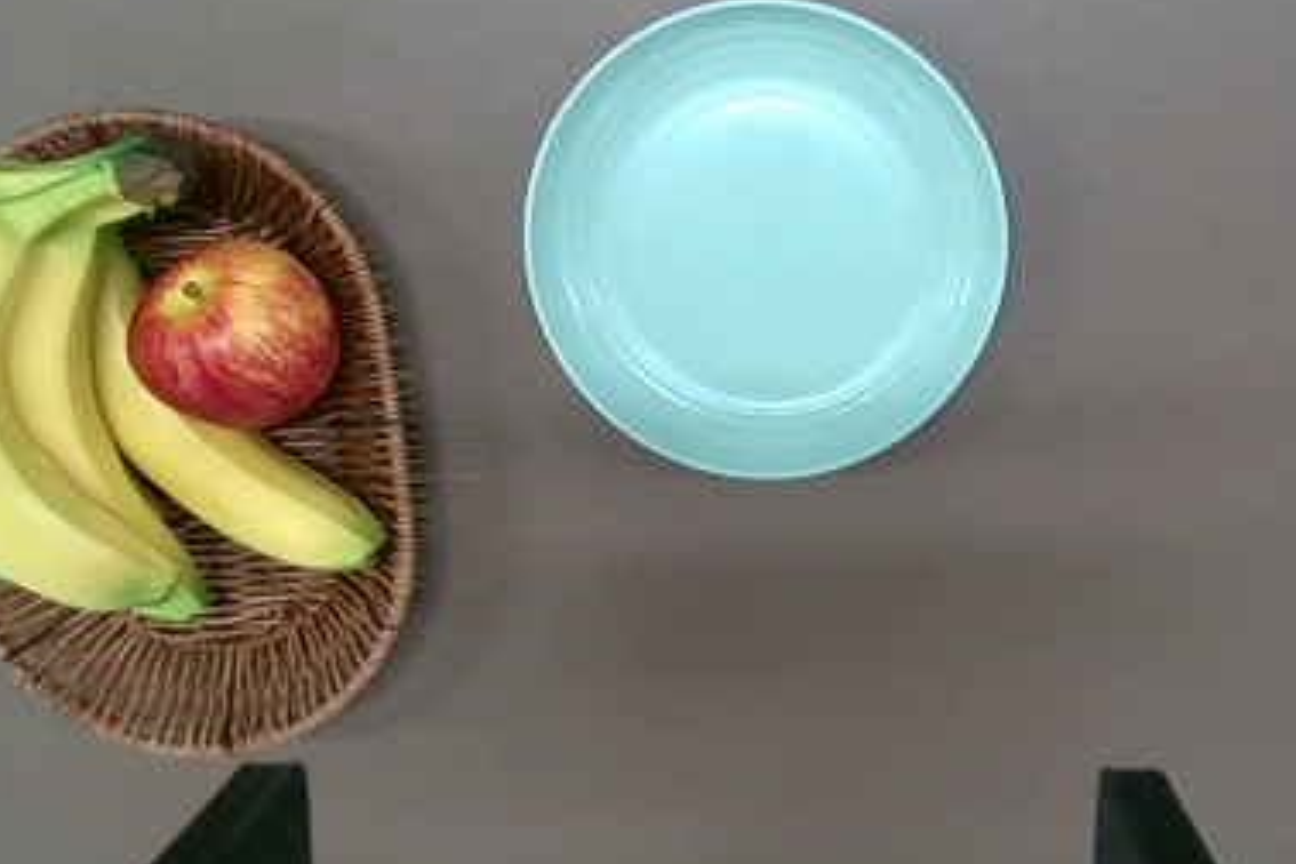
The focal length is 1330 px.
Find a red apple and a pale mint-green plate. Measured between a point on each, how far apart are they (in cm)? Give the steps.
Red apple: at (238, 330), depth ≈ 52.2 cm
Pale mint-green plate: at (766, 238), depth ≈ 56.3 cm
Offset in the image plane ≈ 21.1 cm
Depth offset = 56.3 - 52.2 = 4.1 cm
Distance = √(offset in the image plane² + depth offset²) = √(21.1² + 4.1²) = 21.5 cm
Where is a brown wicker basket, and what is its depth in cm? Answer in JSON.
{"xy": [252, 670], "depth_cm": 59.1}
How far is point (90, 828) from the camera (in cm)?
62.2
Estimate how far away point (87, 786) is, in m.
0.62
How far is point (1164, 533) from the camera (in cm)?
58.0
